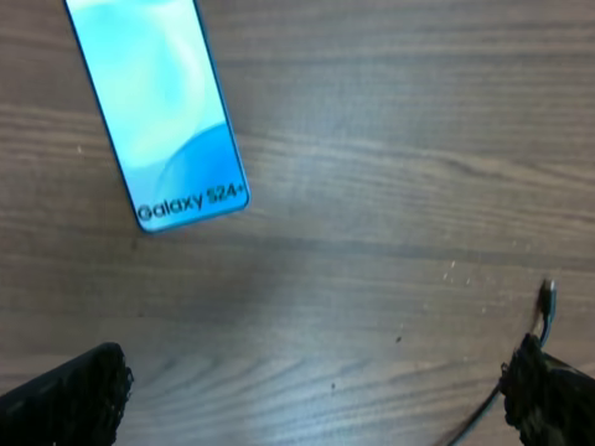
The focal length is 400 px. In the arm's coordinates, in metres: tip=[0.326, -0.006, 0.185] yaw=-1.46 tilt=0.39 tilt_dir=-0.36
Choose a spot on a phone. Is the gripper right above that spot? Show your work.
Phone: pixel (140, 36)
Where the gripper would land: (273, 240)
Gap right in the image ≈ -0.080 m
Gap up in the image ≈ 0.128 m
Image right, in the arm's axes = (cos(yaw), sin(yaw)) = (cos(-1.46), sin(-1.46)) = (0.111, -0.994)
Image up, in the arm's axes = (-sin(yaw), cos(yaw)) = (0.994, 0.111)
Move = gap right × image right + gap up × image up = -0.080 × (0.111, -0.994) + 0.128 × (0.994, 0.111) = (0.118, 0.094) m
New position = tip + move = (0.326, -0.006) + (0.118, 0.094) = (0.444, 0.088) m
Length of the move = √(0.118² + 0.094²) = 0.151 m
Lined up (within 0.02 m)? 0.151 ≥ 0.02, so no
